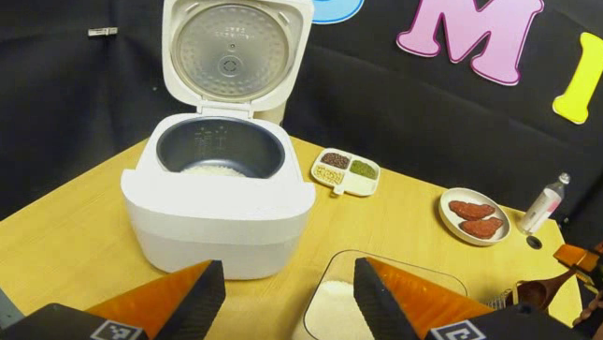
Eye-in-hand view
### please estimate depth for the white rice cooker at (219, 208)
297 mm

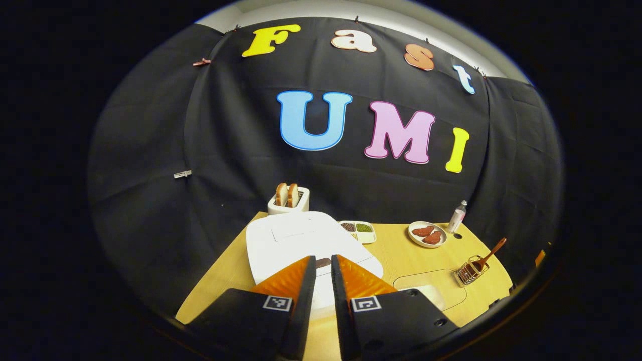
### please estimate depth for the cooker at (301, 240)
318 mm

